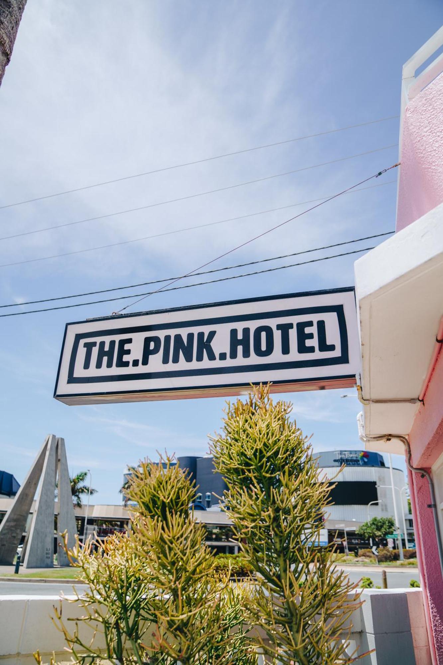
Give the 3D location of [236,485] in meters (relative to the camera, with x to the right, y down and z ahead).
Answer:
(0.09, 0.93, 2.76)

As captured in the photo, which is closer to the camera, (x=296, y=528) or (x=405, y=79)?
(x=296, y=528)

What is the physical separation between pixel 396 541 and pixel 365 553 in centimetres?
1006

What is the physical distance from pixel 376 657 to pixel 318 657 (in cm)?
220

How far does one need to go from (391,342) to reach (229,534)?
52.6 m

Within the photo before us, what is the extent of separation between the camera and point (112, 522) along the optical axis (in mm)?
56531

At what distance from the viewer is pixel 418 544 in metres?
5.44

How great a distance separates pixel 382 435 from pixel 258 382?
9.17 ft

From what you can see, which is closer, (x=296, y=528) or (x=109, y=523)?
(x=296, y=528)

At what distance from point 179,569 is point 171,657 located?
0.44m

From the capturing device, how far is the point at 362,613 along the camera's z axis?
4078 mm

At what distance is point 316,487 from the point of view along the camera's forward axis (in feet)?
8.80

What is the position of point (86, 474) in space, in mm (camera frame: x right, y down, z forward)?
(-17958, 18955, 60375)

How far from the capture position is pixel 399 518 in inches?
2970

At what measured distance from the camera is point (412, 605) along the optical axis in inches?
191

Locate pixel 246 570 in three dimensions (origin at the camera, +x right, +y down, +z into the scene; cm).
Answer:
(15, 146, 277)

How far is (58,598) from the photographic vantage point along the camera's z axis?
9.18ft

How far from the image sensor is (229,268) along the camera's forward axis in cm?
488

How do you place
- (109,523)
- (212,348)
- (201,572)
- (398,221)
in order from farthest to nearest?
(109,523), (398,221), (212,348), (201,572)

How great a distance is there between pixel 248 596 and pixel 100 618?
0.82 m

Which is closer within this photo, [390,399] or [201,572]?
[201,572]

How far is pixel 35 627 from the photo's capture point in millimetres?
2672

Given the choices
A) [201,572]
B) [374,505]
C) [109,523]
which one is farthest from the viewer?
[374,505]
